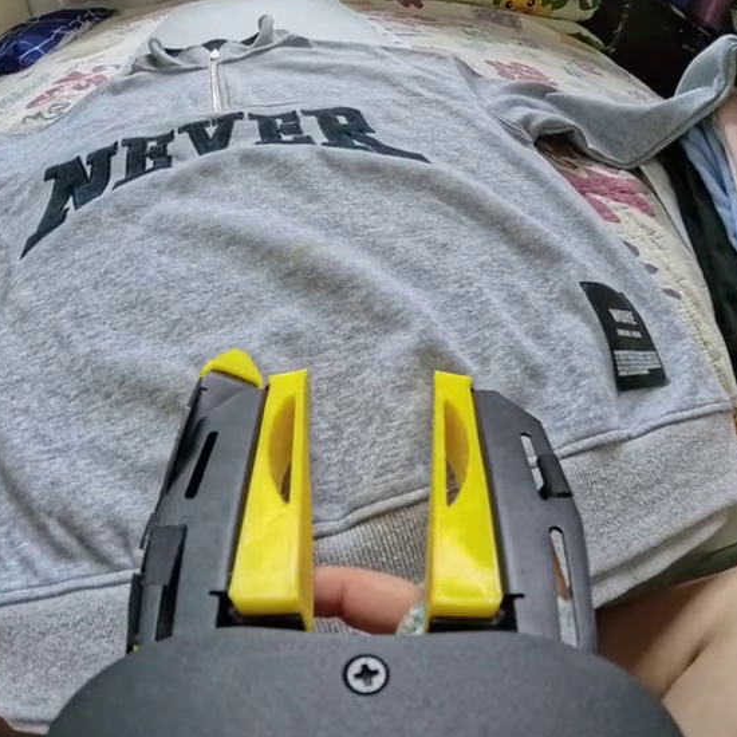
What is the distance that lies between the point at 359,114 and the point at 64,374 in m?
0.408

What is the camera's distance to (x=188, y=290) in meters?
0.249

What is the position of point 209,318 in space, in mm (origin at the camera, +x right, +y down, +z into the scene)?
(-106, -34, 238)

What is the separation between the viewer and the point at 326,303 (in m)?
0.248

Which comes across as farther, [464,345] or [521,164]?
[521,164]

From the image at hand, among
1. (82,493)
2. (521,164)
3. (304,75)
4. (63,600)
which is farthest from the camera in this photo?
(304,75)

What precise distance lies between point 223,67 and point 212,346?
0.534 metres

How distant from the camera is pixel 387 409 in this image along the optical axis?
213 mm

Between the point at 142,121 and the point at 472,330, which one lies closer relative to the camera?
the point at 472,330

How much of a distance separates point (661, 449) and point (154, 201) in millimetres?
455

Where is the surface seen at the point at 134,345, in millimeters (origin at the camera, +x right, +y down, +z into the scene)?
(-156, -17, 223)

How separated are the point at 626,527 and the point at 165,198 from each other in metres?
0.439

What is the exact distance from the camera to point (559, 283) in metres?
0.279

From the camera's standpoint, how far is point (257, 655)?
44 millimetres

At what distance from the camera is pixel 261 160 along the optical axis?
0.324m

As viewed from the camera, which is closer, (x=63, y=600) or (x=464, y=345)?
(x=63, y=600)

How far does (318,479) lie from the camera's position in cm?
18.8

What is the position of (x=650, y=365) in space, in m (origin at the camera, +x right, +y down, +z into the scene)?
(0.227, -0.005, 0.254)

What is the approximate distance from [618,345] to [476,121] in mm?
342

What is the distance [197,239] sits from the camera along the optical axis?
0.272 meters

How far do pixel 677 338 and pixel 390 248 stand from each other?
0.265m

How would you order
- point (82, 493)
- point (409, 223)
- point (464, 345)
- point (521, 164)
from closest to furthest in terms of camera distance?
1. point (82, 493)
2. point (464, 345)
3. point (409, 223)
4. point (521, 164)

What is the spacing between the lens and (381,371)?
0.225 metres
